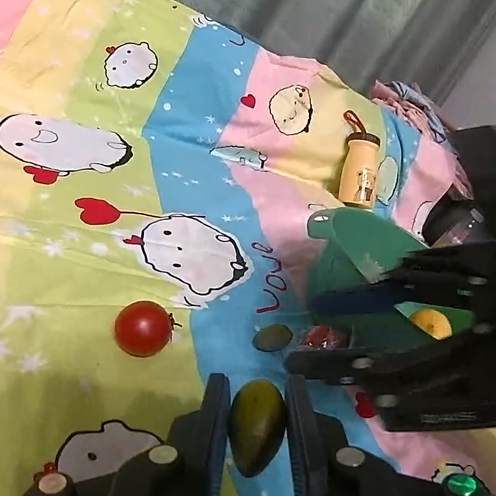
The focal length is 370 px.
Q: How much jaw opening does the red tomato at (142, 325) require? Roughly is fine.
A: Something like 34 millimetres.
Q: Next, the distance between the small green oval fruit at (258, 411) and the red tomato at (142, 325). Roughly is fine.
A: Roughly 113 millimetres.
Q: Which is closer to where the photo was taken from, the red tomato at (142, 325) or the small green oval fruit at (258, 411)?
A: The small green oval fruit, I think.
